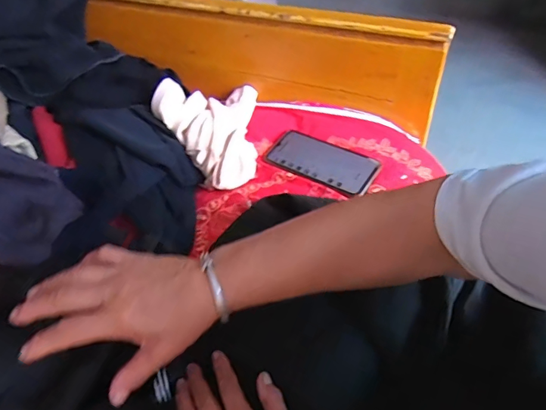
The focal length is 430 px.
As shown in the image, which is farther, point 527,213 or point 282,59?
point 282,59

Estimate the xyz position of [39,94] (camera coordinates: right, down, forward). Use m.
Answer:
(-0.368, -0.174, 0.671)

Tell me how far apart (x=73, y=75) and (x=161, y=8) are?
180 mm

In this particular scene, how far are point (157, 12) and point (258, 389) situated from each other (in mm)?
576

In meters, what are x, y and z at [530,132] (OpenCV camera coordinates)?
(0.872, -0.245, 1.444)

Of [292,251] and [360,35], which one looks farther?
[360,35]

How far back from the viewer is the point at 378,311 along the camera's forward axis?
0.451m

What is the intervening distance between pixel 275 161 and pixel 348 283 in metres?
0.319

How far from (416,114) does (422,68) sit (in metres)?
0.078

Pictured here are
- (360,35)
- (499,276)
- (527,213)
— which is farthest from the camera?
(360,35)

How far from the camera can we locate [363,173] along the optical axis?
1.958 feet

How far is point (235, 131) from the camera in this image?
64.9 cm

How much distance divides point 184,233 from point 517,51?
59.35 inches

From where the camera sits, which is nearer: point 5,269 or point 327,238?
point 327,238

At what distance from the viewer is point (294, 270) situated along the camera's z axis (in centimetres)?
33.7

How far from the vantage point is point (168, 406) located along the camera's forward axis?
1.421 ft

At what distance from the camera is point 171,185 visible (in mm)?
614

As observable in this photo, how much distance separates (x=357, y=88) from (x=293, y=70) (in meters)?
0.103

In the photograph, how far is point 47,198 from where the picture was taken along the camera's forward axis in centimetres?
56.8

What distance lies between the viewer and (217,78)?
2.390 ft

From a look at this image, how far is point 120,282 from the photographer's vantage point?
1.122ft

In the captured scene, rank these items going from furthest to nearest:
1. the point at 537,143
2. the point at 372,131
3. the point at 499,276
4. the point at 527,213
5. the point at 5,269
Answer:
the point at 537,143
the point at 372,131
the point at 5,269
the point at 499,276
the point at 527,213

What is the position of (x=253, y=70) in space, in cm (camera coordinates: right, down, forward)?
(-3.1, -21.8, 68.9)
